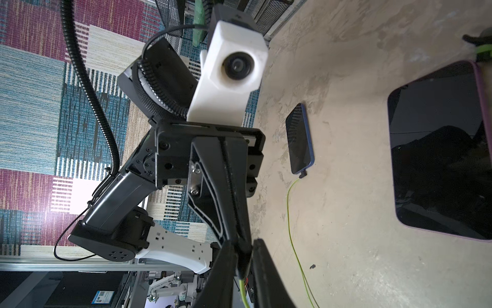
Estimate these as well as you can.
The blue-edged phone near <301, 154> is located 31.5cm from the end effector's fingertips.
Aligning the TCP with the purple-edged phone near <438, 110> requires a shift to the right.
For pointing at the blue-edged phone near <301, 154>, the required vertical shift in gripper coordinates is down.
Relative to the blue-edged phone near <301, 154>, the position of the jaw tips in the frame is lower.
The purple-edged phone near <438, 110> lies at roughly 17.2cm from the camera.
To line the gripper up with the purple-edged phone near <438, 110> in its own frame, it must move 4.6cm up.
